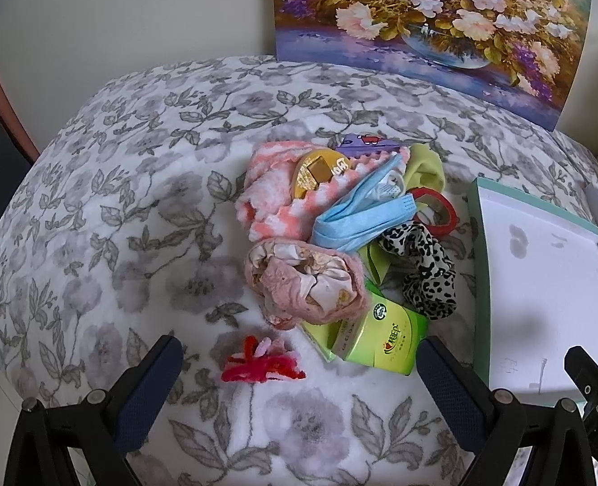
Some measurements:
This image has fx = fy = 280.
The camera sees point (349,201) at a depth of 17.1 cm.
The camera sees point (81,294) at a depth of 23.5 cm.
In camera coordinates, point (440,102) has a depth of 37.4 cm.
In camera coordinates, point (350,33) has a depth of 38.4 cm.
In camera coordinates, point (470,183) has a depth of 28.7 cm.
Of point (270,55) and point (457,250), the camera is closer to point (457,250).
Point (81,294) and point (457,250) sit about 40.7 cm from each other.
